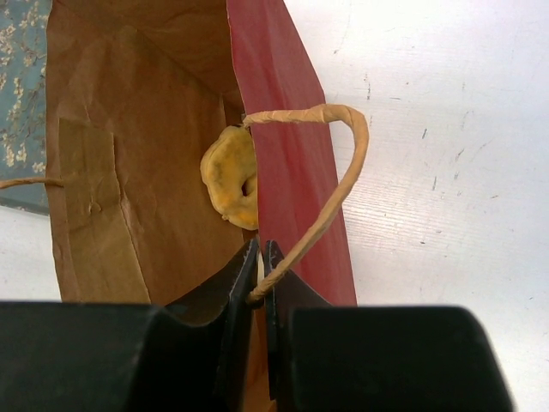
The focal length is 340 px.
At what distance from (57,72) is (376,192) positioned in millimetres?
325

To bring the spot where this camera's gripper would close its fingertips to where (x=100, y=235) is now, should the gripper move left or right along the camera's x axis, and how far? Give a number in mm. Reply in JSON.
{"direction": "left", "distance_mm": 101}

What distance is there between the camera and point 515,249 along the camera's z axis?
0.357m

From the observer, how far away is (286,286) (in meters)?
0.094

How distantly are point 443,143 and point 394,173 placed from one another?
0.211 feet

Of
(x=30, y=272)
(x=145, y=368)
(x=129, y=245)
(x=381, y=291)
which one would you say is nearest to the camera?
(x=145, y=368)

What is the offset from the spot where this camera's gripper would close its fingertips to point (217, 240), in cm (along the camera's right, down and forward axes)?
(-5.0, 1.3, 18.4)

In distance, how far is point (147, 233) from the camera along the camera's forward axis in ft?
0.798

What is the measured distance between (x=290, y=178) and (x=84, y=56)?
0.156 m

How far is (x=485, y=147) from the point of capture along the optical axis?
372mm

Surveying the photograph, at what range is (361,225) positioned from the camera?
0.398m

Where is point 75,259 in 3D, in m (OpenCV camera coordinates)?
(-0.112, 0.027, 0.187)

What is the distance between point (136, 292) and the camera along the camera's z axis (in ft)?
0.711

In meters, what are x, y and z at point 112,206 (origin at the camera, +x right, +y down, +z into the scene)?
(-0.105, -0.003, 0.218)

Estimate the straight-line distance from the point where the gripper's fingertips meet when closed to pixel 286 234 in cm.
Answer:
2.0

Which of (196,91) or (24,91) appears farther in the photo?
(24,91)

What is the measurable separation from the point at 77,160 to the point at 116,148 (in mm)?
33

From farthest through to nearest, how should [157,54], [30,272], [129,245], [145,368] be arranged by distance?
[30,272] > [157,54] > [129,245] > [145,368]

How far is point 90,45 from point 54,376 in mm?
245

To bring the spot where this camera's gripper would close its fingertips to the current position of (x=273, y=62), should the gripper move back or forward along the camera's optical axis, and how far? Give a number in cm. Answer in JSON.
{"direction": "forward", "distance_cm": 4.6}

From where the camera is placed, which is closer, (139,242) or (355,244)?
(139,242)

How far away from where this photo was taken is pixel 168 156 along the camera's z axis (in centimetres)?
28.0

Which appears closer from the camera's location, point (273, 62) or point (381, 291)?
point (273, 62)

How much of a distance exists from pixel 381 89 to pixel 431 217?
6.43 inches

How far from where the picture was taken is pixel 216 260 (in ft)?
1.066

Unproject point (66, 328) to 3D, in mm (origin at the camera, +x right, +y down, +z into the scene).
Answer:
(-21, 12, 33)

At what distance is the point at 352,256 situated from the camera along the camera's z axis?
0.397 meters
